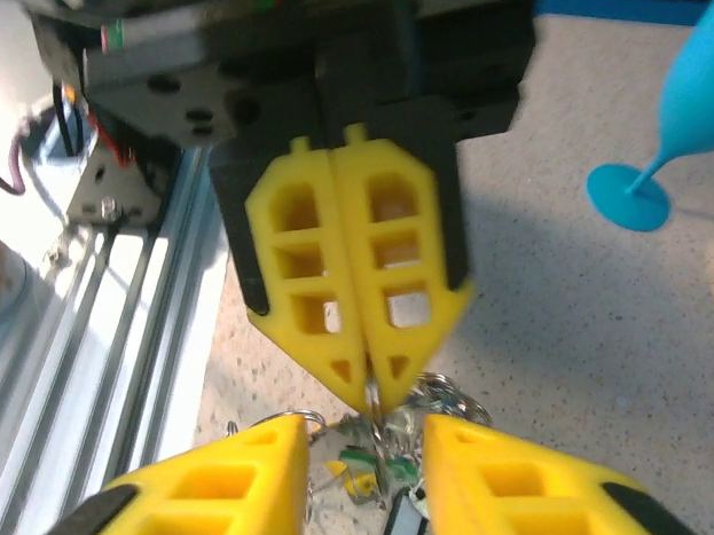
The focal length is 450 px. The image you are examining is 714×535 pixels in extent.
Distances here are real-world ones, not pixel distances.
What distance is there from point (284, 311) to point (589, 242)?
1.108ft

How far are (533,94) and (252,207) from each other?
0.442 metres

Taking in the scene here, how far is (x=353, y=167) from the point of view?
94mm

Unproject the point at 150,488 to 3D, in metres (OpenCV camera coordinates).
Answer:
(-0.029, 0.032, 0.063)

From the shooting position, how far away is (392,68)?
9.0 cm

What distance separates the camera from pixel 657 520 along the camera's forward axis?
0.178 feet

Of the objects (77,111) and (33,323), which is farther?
(77,111)

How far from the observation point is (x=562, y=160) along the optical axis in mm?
410

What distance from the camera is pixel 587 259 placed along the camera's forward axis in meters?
0.358

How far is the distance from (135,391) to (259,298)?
0.232m

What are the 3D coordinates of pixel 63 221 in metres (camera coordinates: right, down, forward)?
(-0.223, -0.035, 0.339)

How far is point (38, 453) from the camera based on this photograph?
0.855 ft

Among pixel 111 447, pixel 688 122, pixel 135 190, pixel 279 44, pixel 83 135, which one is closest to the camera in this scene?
pixel 279 44

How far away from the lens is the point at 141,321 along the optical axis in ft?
1.008

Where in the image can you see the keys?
(370, 469)

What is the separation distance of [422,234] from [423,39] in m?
0.047

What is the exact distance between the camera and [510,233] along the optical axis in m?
0.365

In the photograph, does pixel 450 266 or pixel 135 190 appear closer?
pixel 450 266
